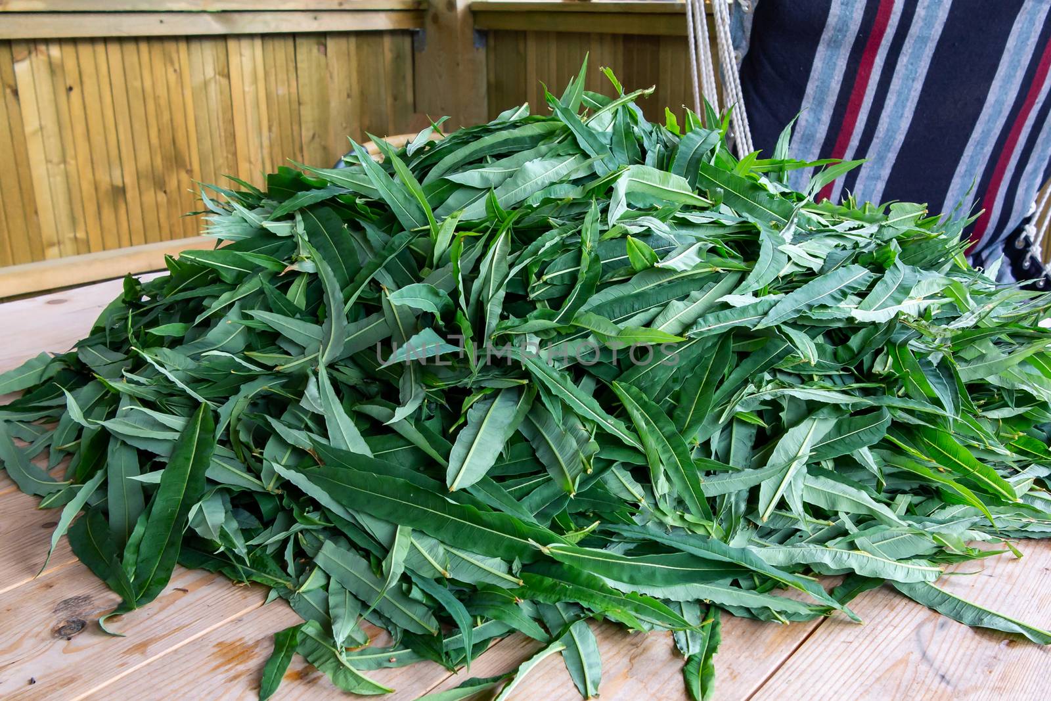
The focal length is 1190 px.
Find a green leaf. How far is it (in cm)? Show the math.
Pixel: (175, 506)
Edge pixels: (139, 604), (206, 407)
Size in the image = sqrt((206 - 139)**2 + (604 - 407)**2) = 208 px
Real size ~ 12.5 cm
Depth = focal length * real size / size in the image = 1190 * 12.5 / 208 = 71.5 cm
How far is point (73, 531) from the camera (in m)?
0.732
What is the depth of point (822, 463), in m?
0.731
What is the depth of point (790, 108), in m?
1.033
